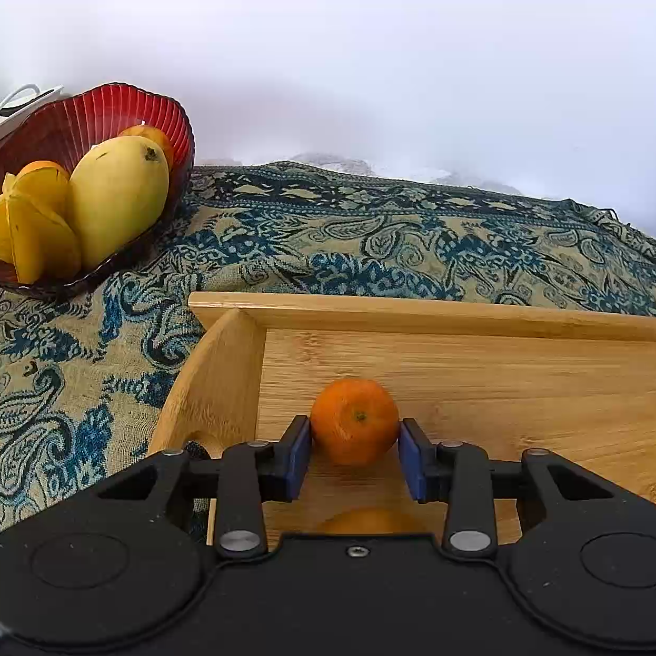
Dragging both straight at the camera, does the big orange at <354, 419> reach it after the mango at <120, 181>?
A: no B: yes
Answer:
A
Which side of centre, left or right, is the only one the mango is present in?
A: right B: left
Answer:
B
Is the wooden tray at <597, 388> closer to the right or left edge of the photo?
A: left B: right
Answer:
B
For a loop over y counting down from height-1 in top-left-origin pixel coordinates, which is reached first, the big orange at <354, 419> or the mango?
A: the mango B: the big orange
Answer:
B
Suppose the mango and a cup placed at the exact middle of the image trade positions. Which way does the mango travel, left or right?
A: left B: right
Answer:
B
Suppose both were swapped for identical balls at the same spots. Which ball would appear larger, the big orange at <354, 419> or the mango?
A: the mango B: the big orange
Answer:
B
